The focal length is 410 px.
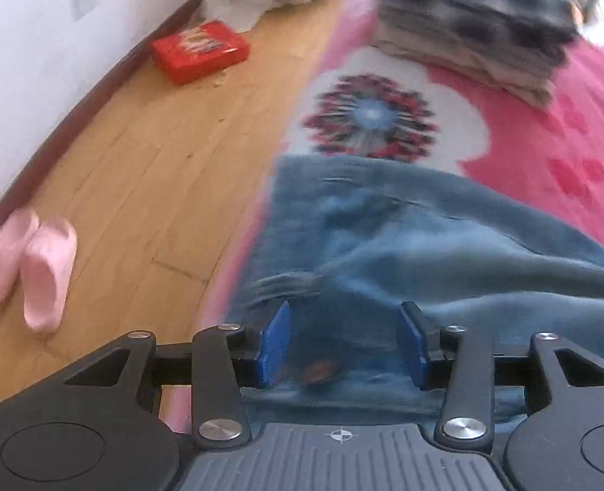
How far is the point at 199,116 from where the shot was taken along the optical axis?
1020mm

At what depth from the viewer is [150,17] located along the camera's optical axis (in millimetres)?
1052

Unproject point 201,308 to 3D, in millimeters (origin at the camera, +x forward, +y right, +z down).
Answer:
(770, -193, 121)

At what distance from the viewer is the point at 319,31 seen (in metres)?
1.300

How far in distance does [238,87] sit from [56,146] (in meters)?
0.524

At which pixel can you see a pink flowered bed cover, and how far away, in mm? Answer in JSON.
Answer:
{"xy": [589, 136], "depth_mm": 428}

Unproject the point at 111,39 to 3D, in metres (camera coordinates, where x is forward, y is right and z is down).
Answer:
(0.933, -0.529, -0.538)

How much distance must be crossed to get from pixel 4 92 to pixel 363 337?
0.856 metres

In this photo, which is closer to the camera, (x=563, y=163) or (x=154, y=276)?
(x=563, y=163)

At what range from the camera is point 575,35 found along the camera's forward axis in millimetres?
343

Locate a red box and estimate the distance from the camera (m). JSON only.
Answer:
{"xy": [201, 49], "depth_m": 1.080}

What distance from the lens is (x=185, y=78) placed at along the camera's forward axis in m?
1.063

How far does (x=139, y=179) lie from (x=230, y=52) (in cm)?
47.8

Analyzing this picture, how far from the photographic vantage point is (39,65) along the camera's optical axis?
721 mm

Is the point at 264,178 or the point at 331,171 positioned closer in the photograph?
the point at 331,171

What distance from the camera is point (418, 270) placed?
0.886 ft

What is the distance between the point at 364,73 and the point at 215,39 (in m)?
0.883

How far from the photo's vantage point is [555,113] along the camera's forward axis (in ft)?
1.426

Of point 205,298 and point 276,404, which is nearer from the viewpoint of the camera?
point 276,404
